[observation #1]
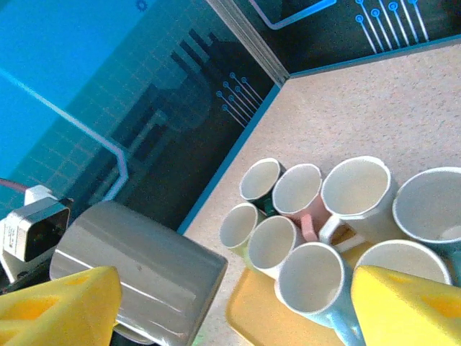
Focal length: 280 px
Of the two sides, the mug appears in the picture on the right.
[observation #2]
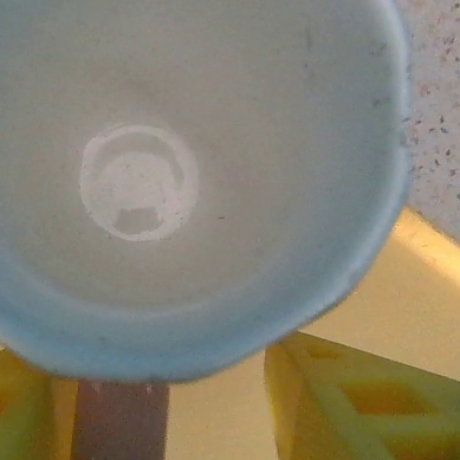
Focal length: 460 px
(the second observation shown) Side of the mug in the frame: left.
